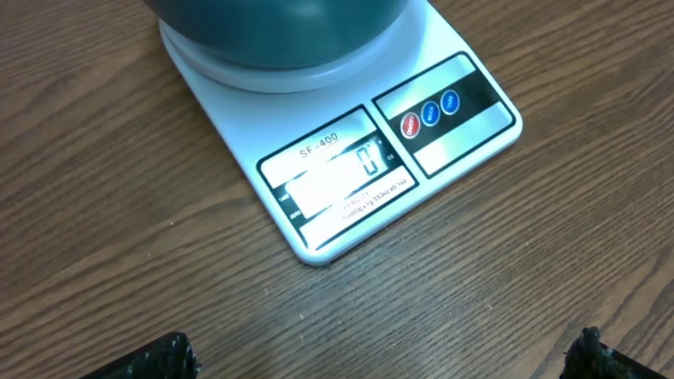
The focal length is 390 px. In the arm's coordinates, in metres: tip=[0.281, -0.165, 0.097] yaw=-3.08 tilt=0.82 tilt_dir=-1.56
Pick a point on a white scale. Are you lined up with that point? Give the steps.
White scale: at (354, 132)
Going straight down, the gripper lands at: (371, 361)
Gap right in the picture ~ -0.013 m
Gap up in the picture ~ 0.115 m
Picture right, in the arm's axes = (cos(yaw), sin(yaw)) = (cos(-3.08), sin(-3.08)) = (-0.998, -0.062)
Picture up, in the arm's axes = (-sin(yaw), cos(yaw)) = (0.062, -0.998)
Move = gap right * picture right + gap up * picture up = -0.013 * (-0.998, -0.062) + 0.115 * (0.062, -0.998) = (0.020, -0.114) m
New position = tip + move = (0.281, -0.165) + (0.020, -0.114) = (0.301, -0.279) m
Distance to move = sqrt(0.020**2 + (-0.114)**2) = 0.116 m
Lined up (within 0.02 m)? 0.116 >= 0.02, so no
